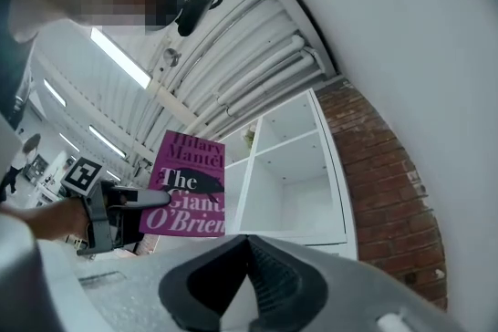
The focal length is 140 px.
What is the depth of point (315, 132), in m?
0.42
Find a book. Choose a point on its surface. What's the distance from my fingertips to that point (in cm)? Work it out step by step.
Where the fingertips would meet: at (240, 227), depth ≈ 10.7 cm
Book: at (188, 169), depth ≈ 29.0 cm
Forward = object depth - fingertip depth = 29.0 - 10.7 = 18.3 cm
Right of the fingertips ≈ -12.7 cm
Down from the fingertips ≈ -3.9 cm
Total distance = √(forward² + right² + down²) = √(18.3² + (-12.7)² + (-3.9)²) = 22.6 cm
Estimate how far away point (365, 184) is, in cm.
47.2
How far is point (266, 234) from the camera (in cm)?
31.3
